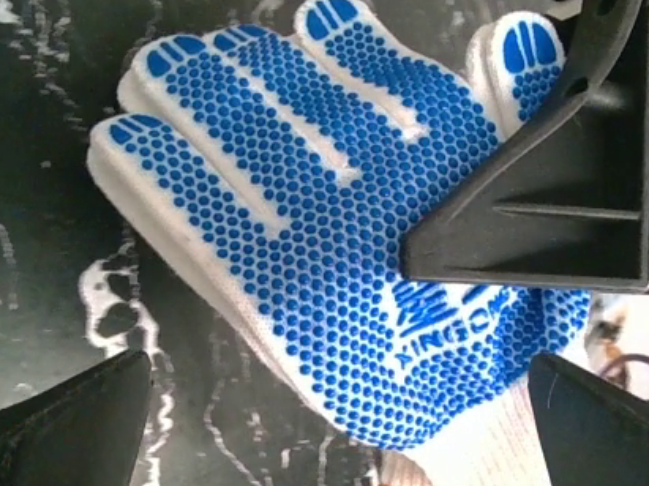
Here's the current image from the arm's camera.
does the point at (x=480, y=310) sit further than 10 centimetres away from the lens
yes
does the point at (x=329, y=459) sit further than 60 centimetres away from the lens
no
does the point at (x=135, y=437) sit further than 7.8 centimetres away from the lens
yes
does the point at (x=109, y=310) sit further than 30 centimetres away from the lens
no
